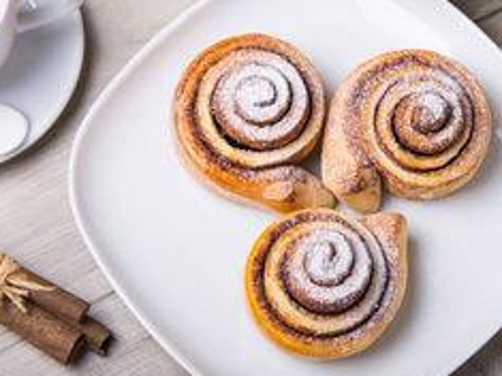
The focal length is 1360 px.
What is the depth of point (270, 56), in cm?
62.6
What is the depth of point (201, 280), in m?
0.63
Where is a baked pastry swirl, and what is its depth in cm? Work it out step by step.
Location: (251, 122)
Edge pixels: (223, 41), (283, 212)
Apparent size = sqrt((283 - 223)^2 + (212 - 41)^2) = 181 px
True size: about 8.2 cm
Distance from the camera = focal length * true size / apparent size = 1360 * 8.2 / 181 = 61.6 cm
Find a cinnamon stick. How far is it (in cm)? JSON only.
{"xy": [37, 298], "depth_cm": 63.5}
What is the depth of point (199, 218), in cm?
63.4
